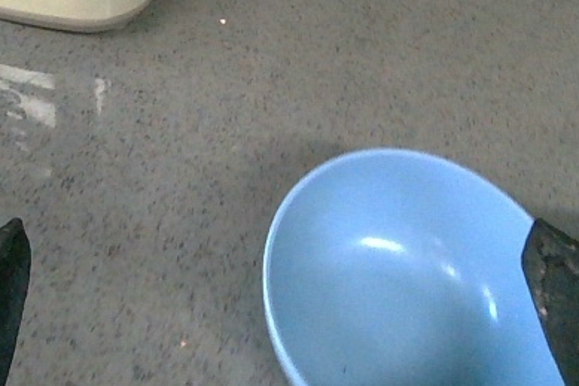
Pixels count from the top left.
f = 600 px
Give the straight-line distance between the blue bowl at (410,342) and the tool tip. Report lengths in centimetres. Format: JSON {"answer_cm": 20.3}
